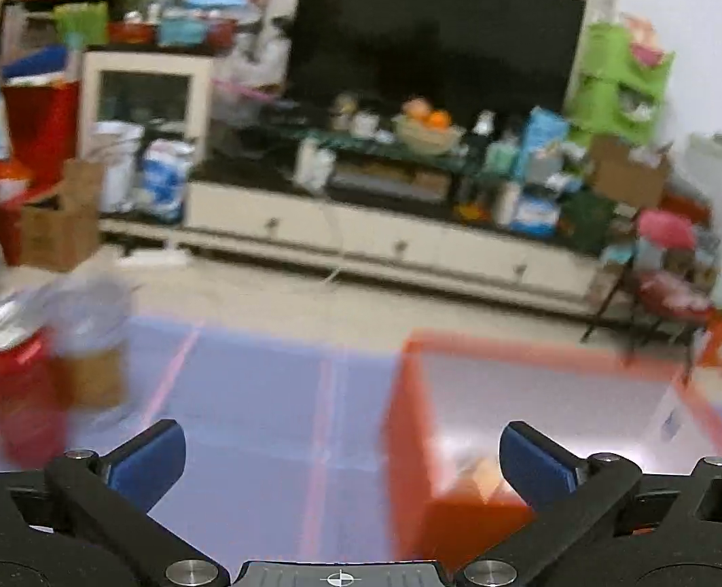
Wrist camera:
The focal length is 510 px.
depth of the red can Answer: 0.282 m.
